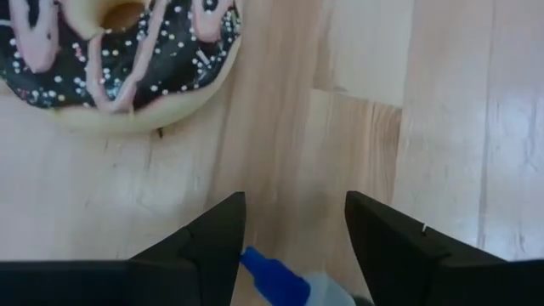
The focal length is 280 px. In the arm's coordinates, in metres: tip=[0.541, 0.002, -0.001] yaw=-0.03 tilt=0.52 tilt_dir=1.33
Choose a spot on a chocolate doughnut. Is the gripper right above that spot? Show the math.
Chocolate doughnut: at (119, 59)
Going straight down, the gripper lands at: (296, 203)
Error right in the image ≈ -0.060 m
Error up in the image ≈ 0.043 m
Image right, in the arm's axes = (cos(yaw), sin(yaw)) = (cos(-0.03), sin(-0.03)) = (1.000, -0.030)
Image up, in the arm's axes = (-sin(yaw), cos(yaw)) = (0.030, 1.000)
Move = error right × image right + error up × image up = -0.060 × (1.000, -0.030) + 0.043 × (0.030, 1.000) = (-0.059, 0.045) m
Goal = tip + move = (0.541, 0.002) + (-0.059, 0.045) = (0.482, 0.047) m
Length of the move = √((-0.059)² + 0.045²) = 0.074 m
Lined up (within 0.02 m)? 0.074 ≥ 0.02, so no
